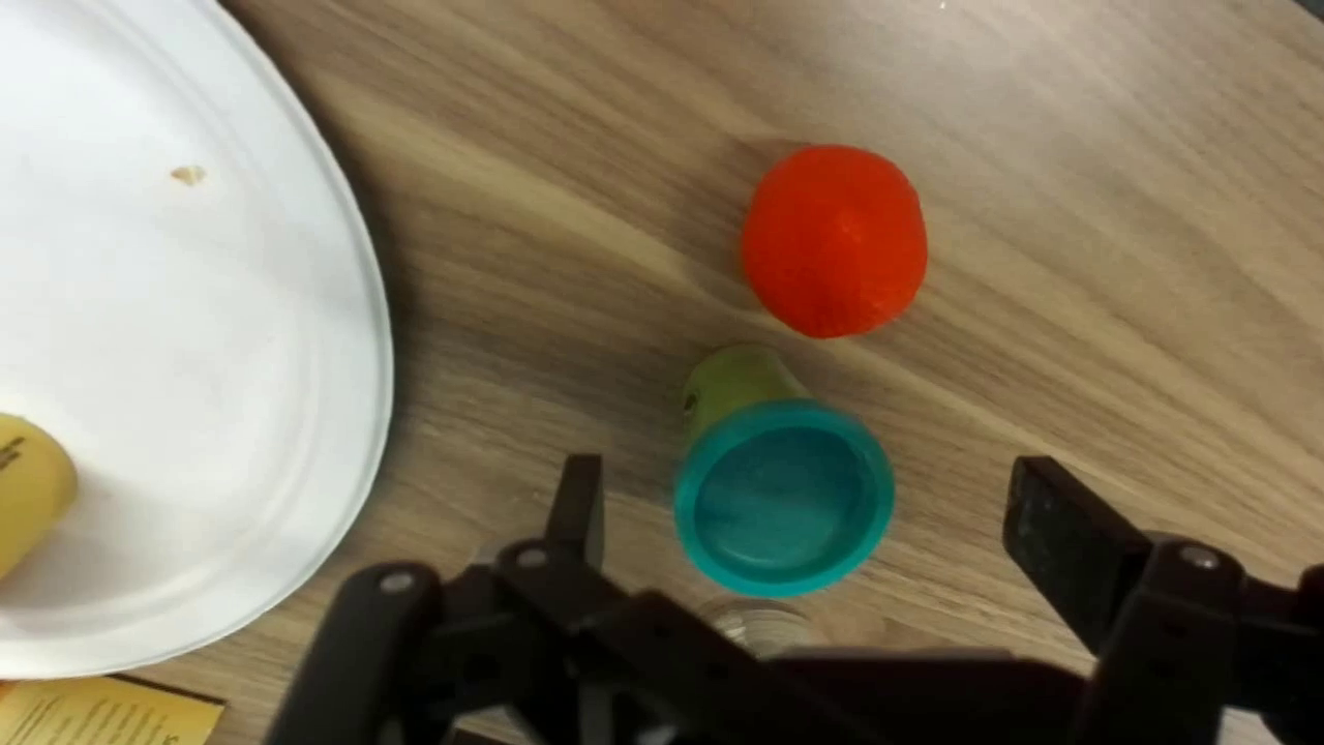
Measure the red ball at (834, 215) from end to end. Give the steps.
Physical span ≈ 4.2 cm
Opposite edges: (834, 146), (834, 336)
Span in the image = 336 - 146 = 190 px
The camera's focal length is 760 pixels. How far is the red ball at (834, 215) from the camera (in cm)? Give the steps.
Depth = focal length · physical span / span in the image = 760 · 4.2 / 190 = 16.8 cm
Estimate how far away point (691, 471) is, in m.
0.168
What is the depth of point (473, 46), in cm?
17.7
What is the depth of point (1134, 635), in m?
0.090
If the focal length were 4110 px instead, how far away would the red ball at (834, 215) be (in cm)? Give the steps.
Depth = focal length · physical span / span in the image = 4110 · 4.2 / 190 = 90.9 cm
